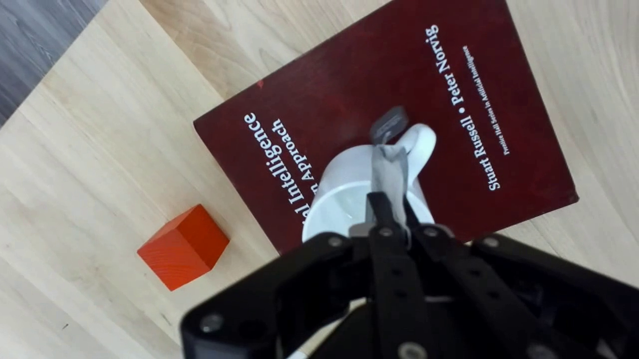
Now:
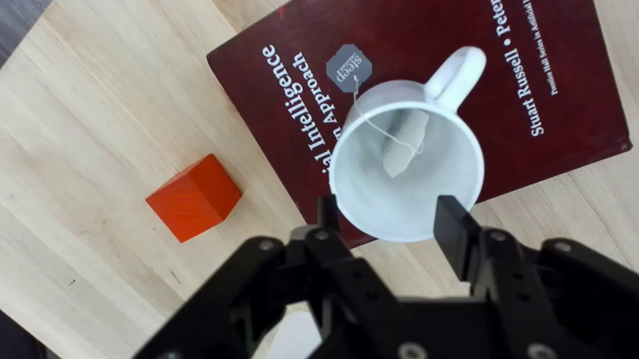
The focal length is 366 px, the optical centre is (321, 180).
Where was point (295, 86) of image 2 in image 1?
[275, 147]
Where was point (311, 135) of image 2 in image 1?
[291, 191]
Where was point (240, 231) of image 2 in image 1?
[228, 274]
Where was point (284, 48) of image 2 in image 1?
[263, 115]
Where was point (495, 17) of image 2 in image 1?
[449, 89]
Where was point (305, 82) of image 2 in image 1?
[283, 144]
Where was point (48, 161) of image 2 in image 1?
[44, 212]
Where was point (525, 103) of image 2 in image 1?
[481, 162]
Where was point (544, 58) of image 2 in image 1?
[495, 123]
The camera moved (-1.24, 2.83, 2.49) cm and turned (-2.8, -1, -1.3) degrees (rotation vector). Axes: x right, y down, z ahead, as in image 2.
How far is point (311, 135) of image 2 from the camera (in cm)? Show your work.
In image 1: (291, 191)
Lens distortion: small
Without the rotation = (291, 191) rotated by (2.8, 1, 1.3) degrees = (297, 172)
Shift in y = 172 - 135 = 37 px
Pixels from centre = 172 - 180 = -8 px
Depth = (focal length * move down - pixels from centre * move ahead) / shift = (366 * 2.83 - (-8) * 2.49) / 37 = (1035.78 - (-19.92)) / 37 = 1055.7 / 37 = 28.5 cm
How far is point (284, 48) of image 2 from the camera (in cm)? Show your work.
In image 1: (263, 115)
Lens distortion: small
Without the rotation = (263, 115) rotated by (2.8, 1, 1.3) degrees = (271, 95)
Shift in y = 95 - 48 = 47 px
Pixels from centre = 95 - 180 = -85 px
Depth = (focal length * move down - pixels from centre * move ahead) / shift = (366 * 2.83 - (-85) * 2.49) / 47 = (1035.78 - (-211.65)) / 47 = 1247.43 / 47 = 26.5 cm
